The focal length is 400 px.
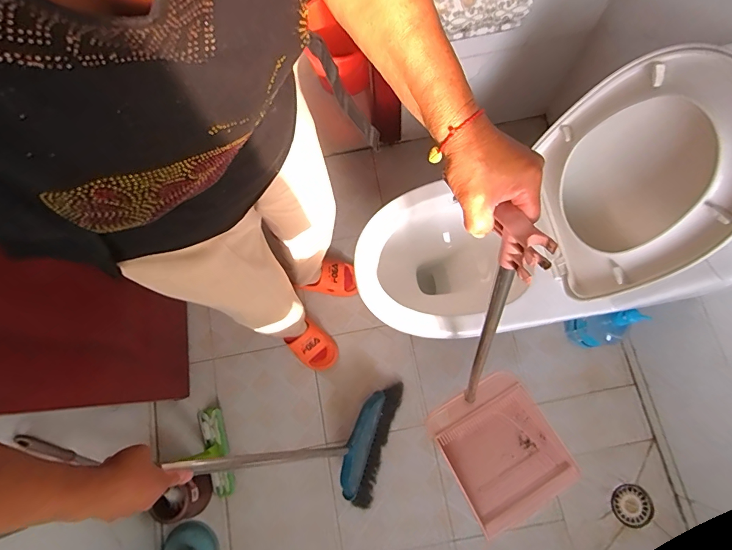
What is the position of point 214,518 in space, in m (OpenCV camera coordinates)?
(-0.446, 0.717, 1.184)

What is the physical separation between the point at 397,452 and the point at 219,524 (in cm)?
56.4

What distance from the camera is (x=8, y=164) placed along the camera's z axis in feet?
0.622

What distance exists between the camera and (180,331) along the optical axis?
123.4 centimetres

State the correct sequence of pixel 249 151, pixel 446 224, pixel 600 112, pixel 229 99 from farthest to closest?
1. pixel 446 224
2. pixel 600 112
3. pixel 249 151
4. pixel 229 99

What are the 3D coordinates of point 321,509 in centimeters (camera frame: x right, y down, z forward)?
(-13.0, 67.8, 116.1)

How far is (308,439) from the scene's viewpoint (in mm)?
1188

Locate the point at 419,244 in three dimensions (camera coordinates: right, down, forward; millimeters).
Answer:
(144, -82, 1074)

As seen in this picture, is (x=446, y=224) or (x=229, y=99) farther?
(x=446, y=224)

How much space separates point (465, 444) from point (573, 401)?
1.905 feet

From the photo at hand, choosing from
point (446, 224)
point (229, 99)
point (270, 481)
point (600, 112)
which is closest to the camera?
point (229, 99)

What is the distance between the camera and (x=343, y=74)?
141.9cm

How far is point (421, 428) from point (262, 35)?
1137 mm

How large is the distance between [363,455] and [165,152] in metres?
1.004

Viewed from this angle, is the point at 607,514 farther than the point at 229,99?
Yes

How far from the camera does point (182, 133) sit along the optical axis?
243 millimetres

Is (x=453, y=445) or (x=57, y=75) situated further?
(x=453, y=445)

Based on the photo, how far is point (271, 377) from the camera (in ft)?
4.126

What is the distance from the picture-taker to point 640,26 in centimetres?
92.2

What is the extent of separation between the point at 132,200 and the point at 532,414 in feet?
2.999

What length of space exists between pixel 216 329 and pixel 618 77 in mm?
1194

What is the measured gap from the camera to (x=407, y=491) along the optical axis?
3.841 ft

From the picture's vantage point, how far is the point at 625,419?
119.1 centimetres
